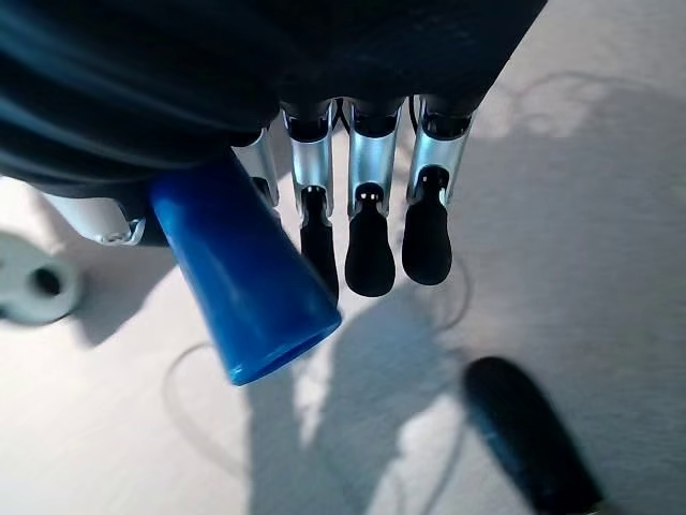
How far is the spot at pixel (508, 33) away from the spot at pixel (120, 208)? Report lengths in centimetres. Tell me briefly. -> 10.2 centimeters
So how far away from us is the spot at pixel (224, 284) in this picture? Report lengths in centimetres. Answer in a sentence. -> I'd say 7.5 centimeters.
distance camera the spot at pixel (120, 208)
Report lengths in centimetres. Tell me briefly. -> 9.7 centimeters from the camera.
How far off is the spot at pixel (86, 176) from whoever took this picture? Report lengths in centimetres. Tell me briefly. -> Somewhere near 7.4 centimeters.
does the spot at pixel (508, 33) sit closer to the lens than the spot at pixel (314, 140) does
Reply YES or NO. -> YES
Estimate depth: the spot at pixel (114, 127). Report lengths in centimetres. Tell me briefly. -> 6.4 centimeters, roughly.
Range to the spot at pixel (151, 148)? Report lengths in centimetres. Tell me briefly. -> Close to 7.1 centimeters.
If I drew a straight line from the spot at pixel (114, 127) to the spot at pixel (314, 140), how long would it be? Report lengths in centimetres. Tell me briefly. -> About 7.1 centimeters.
